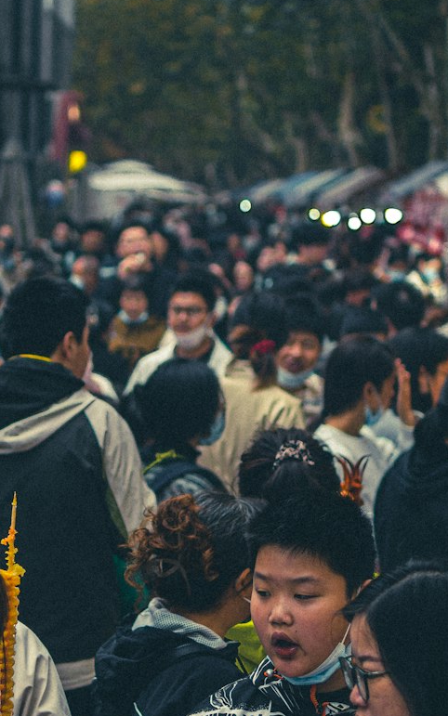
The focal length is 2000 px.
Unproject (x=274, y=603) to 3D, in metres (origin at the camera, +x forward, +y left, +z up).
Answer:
(3.84, -0.10, -0.47)

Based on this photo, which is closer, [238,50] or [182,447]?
[182,447]

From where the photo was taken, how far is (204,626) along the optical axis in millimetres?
4244

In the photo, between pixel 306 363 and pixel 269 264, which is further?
pixel 269 264

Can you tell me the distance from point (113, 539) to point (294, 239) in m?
9.96

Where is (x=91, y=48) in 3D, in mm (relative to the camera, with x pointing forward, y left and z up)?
(74394, 4887, 11407)

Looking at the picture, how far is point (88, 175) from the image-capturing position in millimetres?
55624

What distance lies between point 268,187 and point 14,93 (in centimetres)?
1612

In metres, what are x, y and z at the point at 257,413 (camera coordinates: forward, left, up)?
(7.70, -0.13, -0.21)

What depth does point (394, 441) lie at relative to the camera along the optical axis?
24.6ft

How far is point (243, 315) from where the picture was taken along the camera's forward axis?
899cm

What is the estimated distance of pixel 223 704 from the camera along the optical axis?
3.67 meters

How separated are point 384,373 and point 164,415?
0.95 meters

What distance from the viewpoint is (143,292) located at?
37.3 feet

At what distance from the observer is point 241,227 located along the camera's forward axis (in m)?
28.4

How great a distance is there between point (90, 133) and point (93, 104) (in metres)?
4.43

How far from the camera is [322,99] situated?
48762 mm

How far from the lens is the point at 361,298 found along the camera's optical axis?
1237cm

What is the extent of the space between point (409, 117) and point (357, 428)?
38420mm

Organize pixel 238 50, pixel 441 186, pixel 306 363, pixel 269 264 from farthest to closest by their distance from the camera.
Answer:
pixel 238 50 → pixel 441 186 → pixel 269 264 → pixel 306 363

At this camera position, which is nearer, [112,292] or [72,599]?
[72,599]

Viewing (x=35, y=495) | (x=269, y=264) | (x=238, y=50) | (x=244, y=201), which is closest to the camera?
(x=35, y=495)

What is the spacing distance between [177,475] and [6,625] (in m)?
2.41
